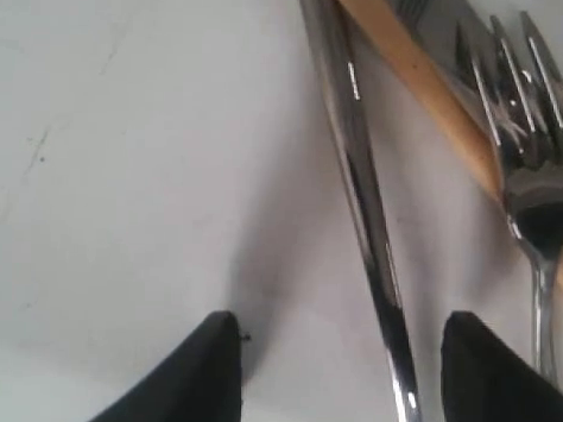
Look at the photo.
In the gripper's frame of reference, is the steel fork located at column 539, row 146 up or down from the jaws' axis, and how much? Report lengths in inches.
1.6 in up
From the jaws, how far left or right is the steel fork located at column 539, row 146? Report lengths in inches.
1.6 in right
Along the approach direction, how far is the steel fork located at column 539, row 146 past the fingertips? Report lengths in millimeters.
15 mm
